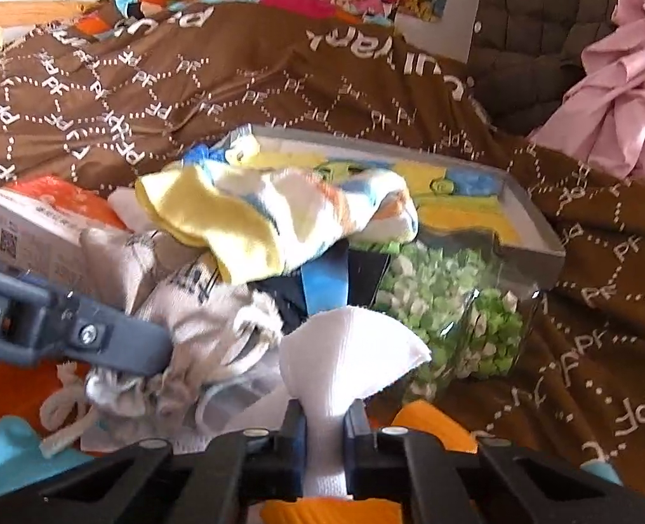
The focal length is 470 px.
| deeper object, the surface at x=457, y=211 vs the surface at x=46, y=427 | The surface at x=457, y=211 |
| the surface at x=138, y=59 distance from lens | 67 centimetres |
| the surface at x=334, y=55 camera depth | 75 centimetres |
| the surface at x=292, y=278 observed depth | 24 centimetres |
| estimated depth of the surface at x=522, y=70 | 79 centimetres |
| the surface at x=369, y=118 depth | 67 centimetres |
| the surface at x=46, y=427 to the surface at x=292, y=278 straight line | 15 centimetres |
